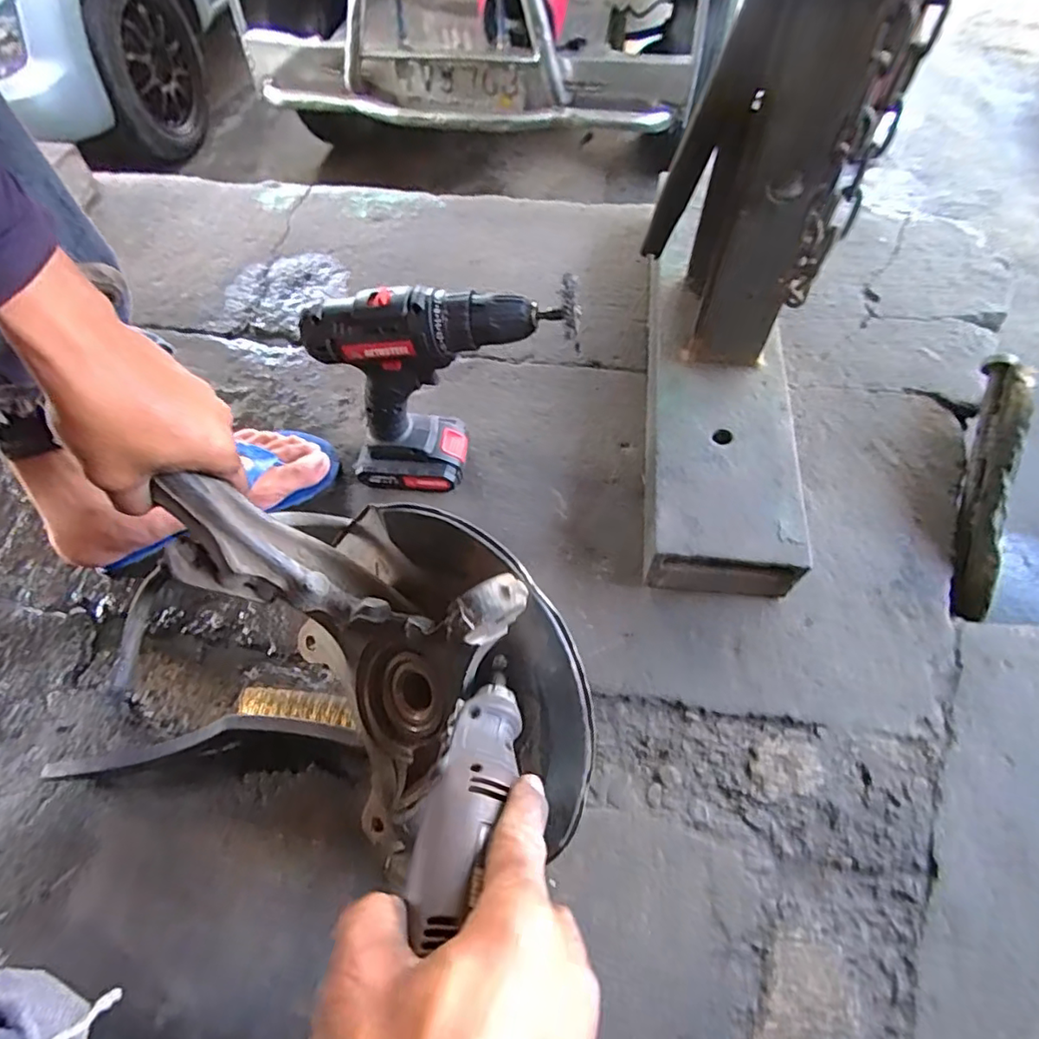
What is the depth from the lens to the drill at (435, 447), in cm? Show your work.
Opposite edges: (299, 341), (579, 341)
Physical span across the line of sight ≈ 25.0 cm
Span in pixels = 579 − 299 = 280 px
Focal length ≈ 590 px
Distance from the camera = focal length × physical span ÷ span in pixels = 590 × 25.0 ÷ 280 = 52.7 cm
